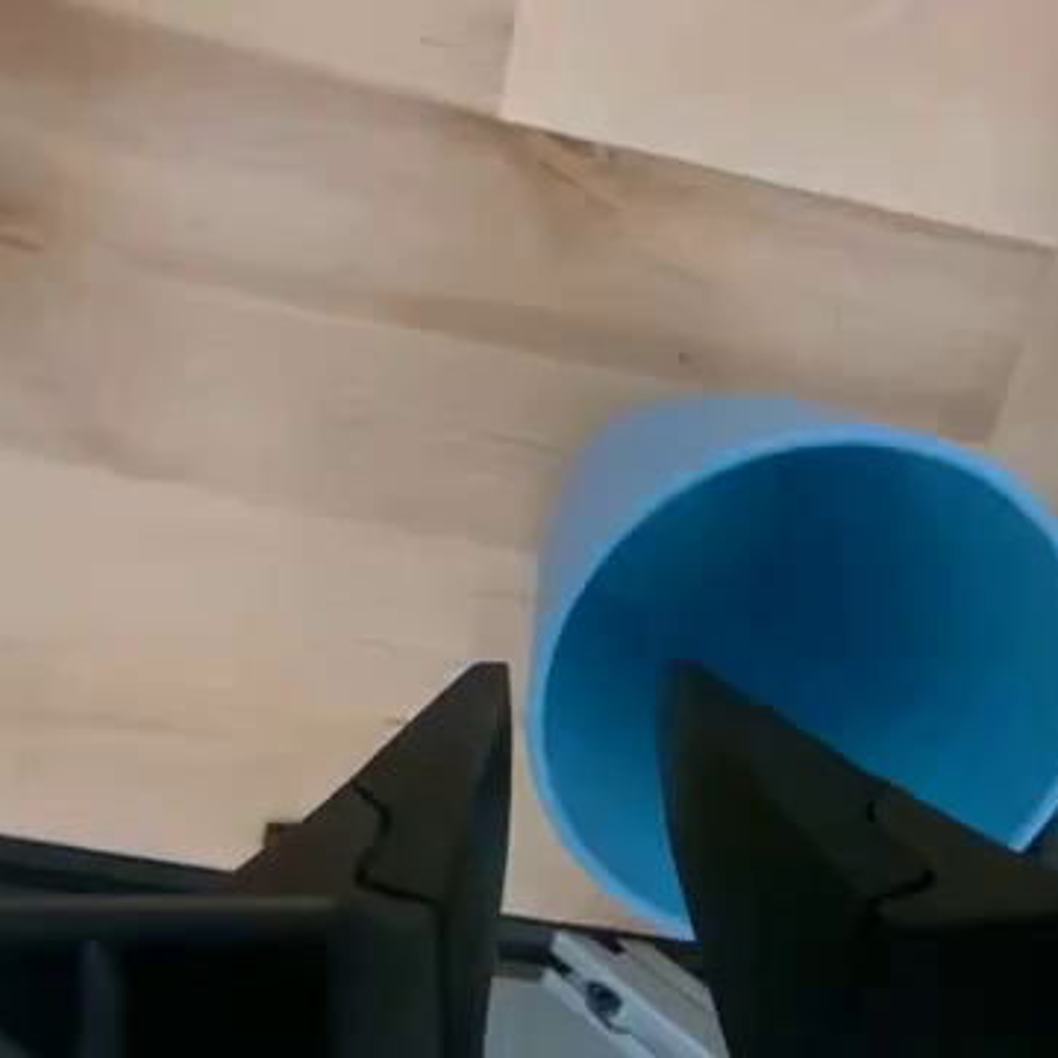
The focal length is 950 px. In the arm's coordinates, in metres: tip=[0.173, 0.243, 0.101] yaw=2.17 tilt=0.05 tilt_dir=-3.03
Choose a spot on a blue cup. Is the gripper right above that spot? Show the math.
Blue cup: at (792, 545)
Where the gripper would land: (539, 457)
Offset right in the image ≈ 0.059 m
Offset up in the image ≈ -0.020 m
Image right, in the arm's axes = (cos(yaw), sin(yaw)) = (cos(2.17), sin(2.17)) = (-0.564, 0.826)
Image up, in the arm's axes = (-sin(yaw), cos(yaw)) = (-0.826, -0.564)
Move = offset right × image right + offset up × image up = 0.059 × (-0.564, 0.826) + (-0.020) × (-0.826, -0.564) = (-0.017, 0.060) m
Target = tip + move = (0.173, 0.243) + (-0.017, 0.060) = (0.156, 0.303) m
Length of the move = √((-0.017)² + 0.060²) = 0.062 m
Lined up (within 0.02 m)? 0.062 ≥ 0.02, so no
